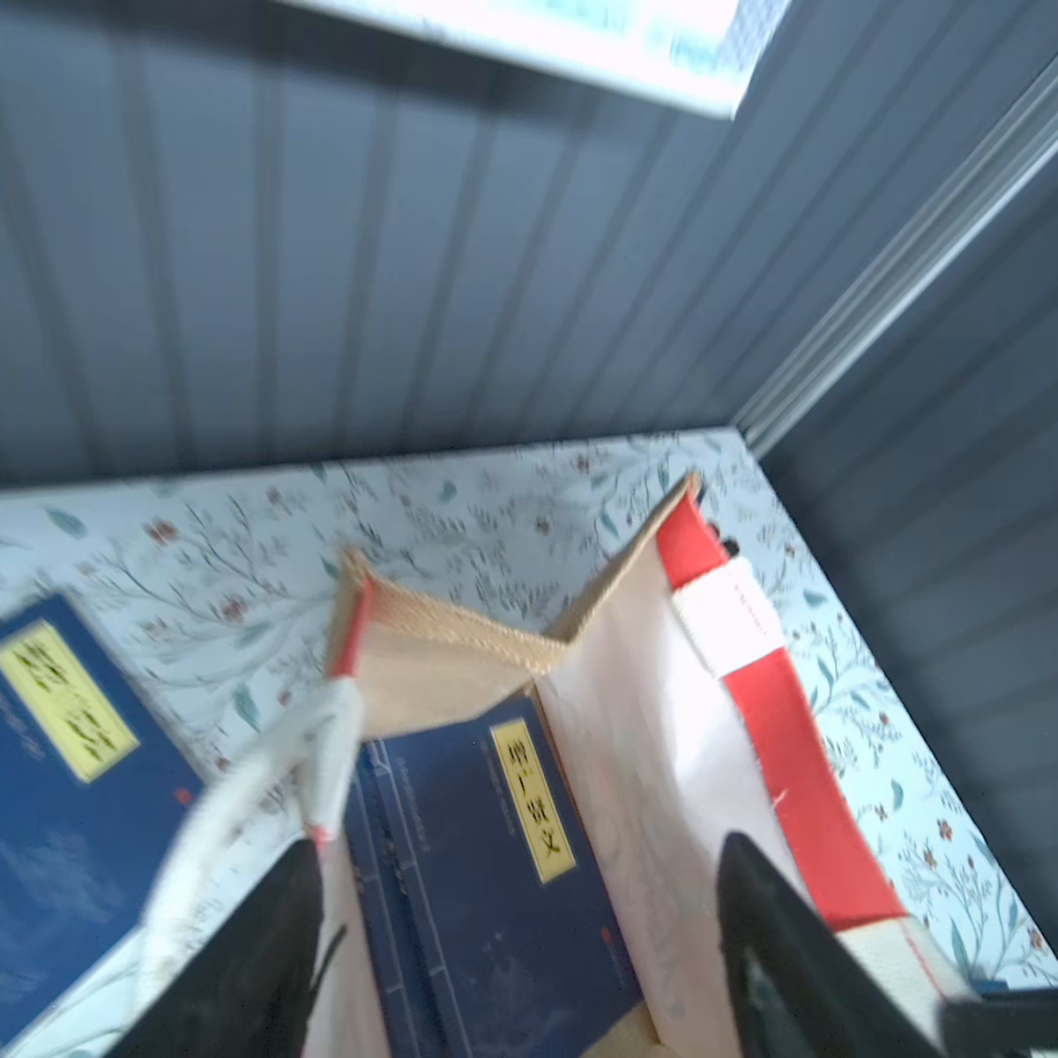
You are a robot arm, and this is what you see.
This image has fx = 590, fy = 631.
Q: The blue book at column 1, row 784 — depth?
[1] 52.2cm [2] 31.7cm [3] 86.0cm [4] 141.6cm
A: 2
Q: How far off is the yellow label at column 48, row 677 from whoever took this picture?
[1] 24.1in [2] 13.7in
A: 2
